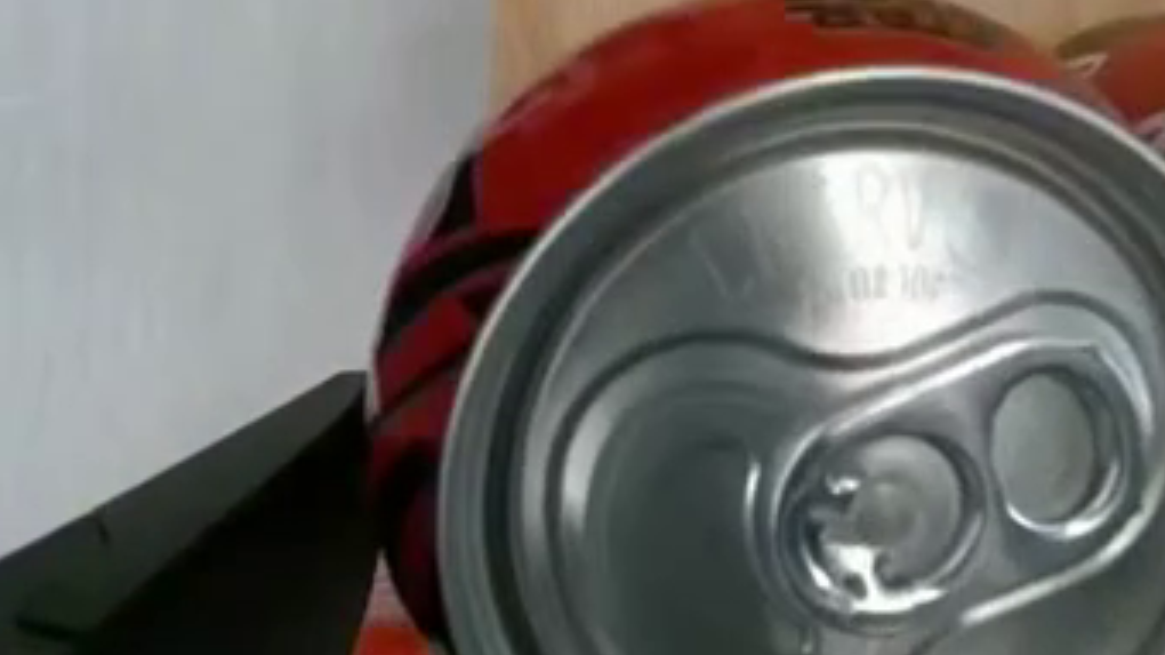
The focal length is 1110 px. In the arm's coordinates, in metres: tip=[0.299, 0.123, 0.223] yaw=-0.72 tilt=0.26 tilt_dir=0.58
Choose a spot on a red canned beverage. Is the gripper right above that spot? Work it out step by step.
Red canned beverage: at (872, 447)
Where the gripper would land: (749, 447)
Error right in the image ≈ 0.002 m
Error up in the image ≈ 0.010 m
Image right, in the arm's axes = (cos(yaw), sin(yaw)) = (cos(-0.72), sin(-0.72)) = (0.752, -0.659)
Image up, in the arm's axes = (-sin(yaw), cos(yaw)) = (0.659, 0.752)
Move = error right × image right + error up × image up = 0.002 × (0.752, -0.659) + 0.010 × (0.659, 0.752) = (0.008, 0.006) m
Goal = tip + move = (0.299, 0.123) + (0.008, 0.006) = (0.307, 0.129) m
Distance to move = √(0.008² + 0.006²) = 0.010 m
Lined up (within 0.02 m)? 0.010 < 0.02, so yes
